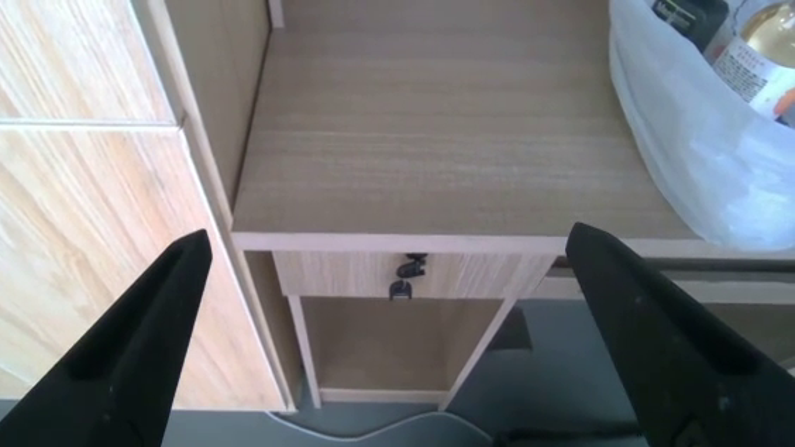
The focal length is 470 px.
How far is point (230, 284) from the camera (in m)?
0.523
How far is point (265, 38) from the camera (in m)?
0.571
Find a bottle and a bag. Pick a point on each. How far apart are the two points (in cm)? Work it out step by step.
Bottle: pixel (756, 62), depth ~ 37.7 cm
Bag: pixel (718, 152), depth ~ 37.0 cm
Difference across the image ~ 8.2 cm
Depth difference = 37.7 - 37.0 = 0.7 cm
Straight-line distance = sqrt(difference across the image**2 + depth difference**2) = sqrt(8.2**2 + 0.7**2) = 8.2 cm
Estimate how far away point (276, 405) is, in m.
0.918
